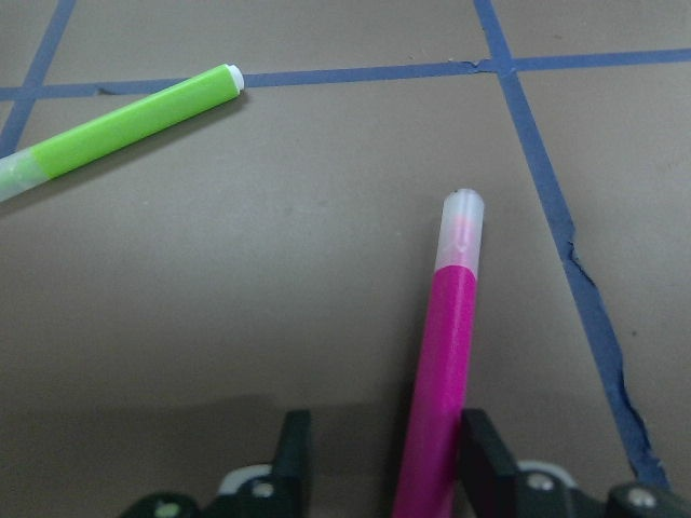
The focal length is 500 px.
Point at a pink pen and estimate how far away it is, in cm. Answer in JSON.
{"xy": [428, 468], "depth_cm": 14.3}
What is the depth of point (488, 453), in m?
0.13
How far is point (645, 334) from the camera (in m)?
0.17
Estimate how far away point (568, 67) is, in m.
0.25
